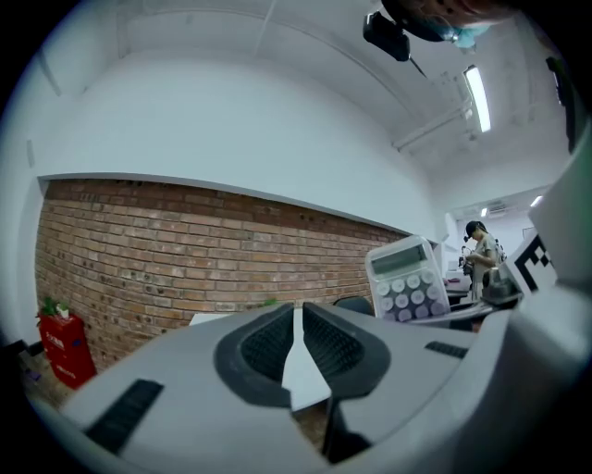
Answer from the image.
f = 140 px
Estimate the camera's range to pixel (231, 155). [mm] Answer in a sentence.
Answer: Pixel (231, 155) sits about 632 mm away.
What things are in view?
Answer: A brick wall, a calculator, a red container with greenery by it, a person in the background, ceiling lights and black gripper jaws are in view.
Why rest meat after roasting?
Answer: Resting lets the juices settle, so less runs out when the meat is cut.
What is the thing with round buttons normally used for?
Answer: Doing arithmetic
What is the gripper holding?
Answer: Something white shows between the jaws, but it isn't clear whether they are holding it.
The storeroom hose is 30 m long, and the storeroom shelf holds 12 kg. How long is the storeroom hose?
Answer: 30 m
